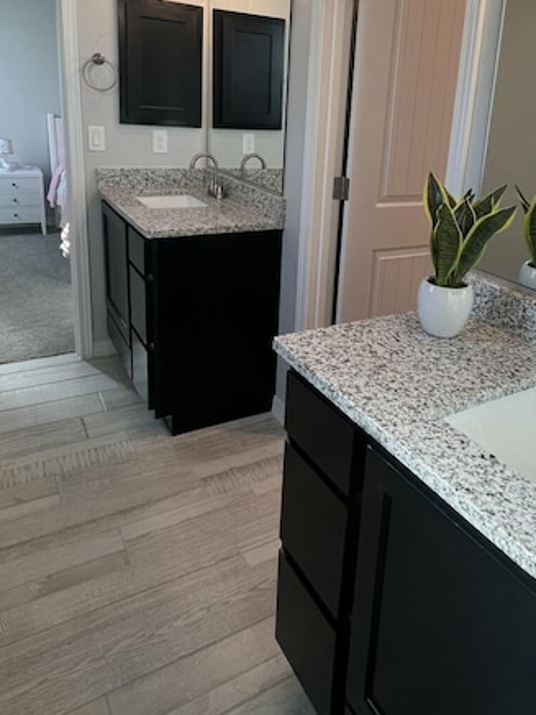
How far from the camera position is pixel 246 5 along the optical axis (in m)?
2.29

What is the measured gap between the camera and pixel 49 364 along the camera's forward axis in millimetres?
3123

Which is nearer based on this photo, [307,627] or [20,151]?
[307,627]

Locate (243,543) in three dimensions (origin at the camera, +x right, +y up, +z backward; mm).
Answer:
(-54, -566, -1985)

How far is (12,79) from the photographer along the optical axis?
17.5 feet

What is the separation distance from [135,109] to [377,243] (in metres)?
1.44

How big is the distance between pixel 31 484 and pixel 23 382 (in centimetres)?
83

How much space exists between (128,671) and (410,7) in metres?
2.30

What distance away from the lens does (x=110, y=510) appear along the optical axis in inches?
84.2

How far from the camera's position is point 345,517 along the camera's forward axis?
1128 mm

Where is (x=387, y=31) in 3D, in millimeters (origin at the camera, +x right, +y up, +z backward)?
(456, 1253, -1891)

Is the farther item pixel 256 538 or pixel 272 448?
pixel 272 448

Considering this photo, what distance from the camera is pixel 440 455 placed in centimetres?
88

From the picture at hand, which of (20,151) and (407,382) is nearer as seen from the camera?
(407,382)

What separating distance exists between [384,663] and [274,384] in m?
1.63

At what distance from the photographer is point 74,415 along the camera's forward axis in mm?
2679

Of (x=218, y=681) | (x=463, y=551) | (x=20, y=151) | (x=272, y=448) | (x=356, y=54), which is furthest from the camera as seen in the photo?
(x=20, y=151)

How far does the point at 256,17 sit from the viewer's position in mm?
2234

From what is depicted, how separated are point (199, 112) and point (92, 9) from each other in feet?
2.19

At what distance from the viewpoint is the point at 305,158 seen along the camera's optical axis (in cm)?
209

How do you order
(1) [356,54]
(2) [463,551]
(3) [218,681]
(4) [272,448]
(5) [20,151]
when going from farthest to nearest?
1. (5) [20,151]
2. (4) [272,448]
3. (1) [356,54]
4. (3) [218,681]
5. (2) [463,551]

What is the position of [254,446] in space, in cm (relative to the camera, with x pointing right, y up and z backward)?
(-3, -34, -248)

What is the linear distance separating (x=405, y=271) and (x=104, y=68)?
69.1 inches
